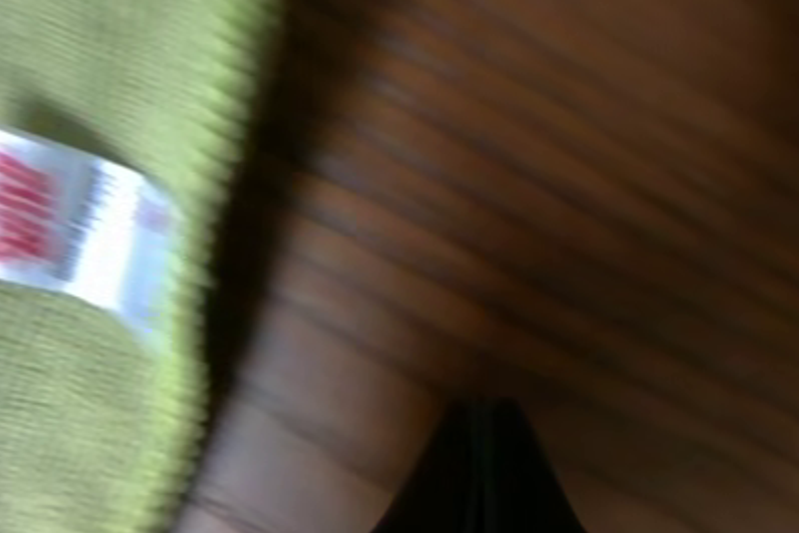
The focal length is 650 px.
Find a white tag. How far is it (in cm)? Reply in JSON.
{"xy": [41, 215], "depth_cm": 9.4}
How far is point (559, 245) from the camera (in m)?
0.101
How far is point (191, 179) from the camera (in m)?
0.093
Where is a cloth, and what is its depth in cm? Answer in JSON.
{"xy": [59, 3], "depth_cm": 9.3}
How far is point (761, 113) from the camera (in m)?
0.102
